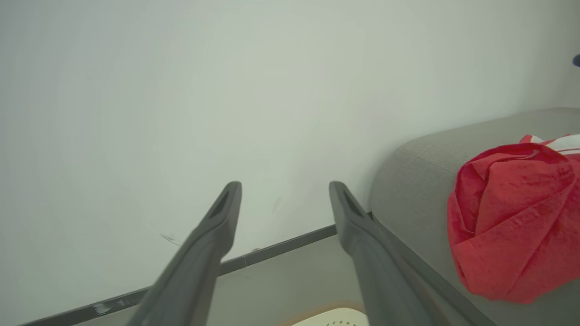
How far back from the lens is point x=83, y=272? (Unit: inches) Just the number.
17.5
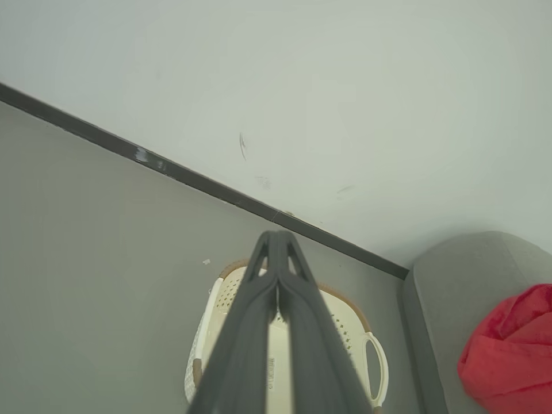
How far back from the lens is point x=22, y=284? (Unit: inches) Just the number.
16.4
